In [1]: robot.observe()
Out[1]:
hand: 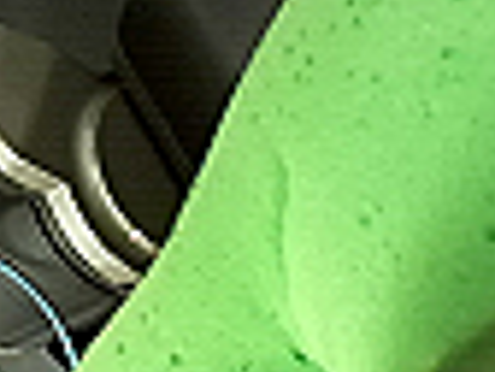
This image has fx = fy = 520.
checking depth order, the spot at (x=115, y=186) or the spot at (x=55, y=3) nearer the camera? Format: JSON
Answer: {"answer": "spot at (x=115, y=186)"}
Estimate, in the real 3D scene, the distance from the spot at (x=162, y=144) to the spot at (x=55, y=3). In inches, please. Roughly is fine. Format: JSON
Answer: {"answer_in": 6}
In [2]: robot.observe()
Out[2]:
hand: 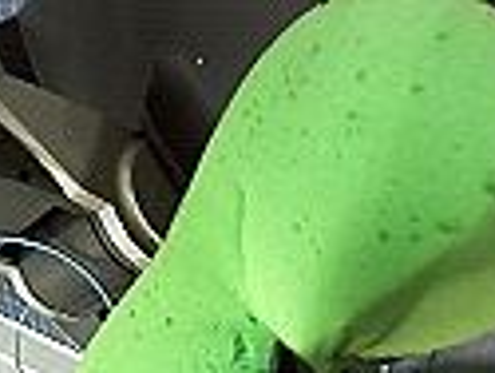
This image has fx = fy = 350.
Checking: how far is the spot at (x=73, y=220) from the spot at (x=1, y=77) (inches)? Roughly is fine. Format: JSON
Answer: {"answer_in": 4}
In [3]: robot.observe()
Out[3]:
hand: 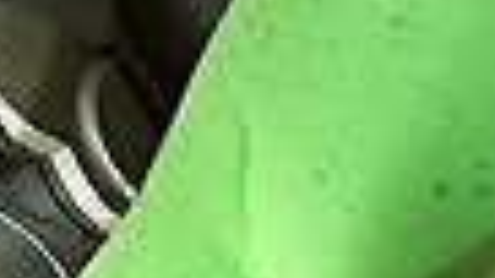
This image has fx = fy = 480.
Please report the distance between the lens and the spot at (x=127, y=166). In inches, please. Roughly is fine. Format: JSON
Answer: {"answer_in": 10}
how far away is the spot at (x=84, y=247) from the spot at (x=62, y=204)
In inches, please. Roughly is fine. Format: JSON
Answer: {"answer_in": 1}
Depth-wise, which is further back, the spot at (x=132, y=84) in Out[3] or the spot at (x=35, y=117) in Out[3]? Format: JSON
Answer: {"answer": "spot at (x=132, y=84) in Out[3]"}
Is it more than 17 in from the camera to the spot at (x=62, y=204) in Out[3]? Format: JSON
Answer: {"answer": false}
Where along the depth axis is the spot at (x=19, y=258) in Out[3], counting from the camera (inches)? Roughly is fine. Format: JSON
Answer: {"answer_in": 11}
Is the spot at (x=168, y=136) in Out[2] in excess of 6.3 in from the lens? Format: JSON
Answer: {"answer": true}
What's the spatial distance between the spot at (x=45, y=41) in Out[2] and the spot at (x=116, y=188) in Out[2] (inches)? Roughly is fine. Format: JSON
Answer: {"answer_in": 11}
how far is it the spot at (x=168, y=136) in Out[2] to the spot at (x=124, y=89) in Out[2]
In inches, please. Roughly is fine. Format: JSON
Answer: {"answer_in": 4}
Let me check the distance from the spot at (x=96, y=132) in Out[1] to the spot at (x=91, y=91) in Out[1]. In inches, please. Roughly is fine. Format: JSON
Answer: {"answer_in": 1}
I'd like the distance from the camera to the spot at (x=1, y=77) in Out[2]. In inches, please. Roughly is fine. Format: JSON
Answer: {"answer_in": 9}
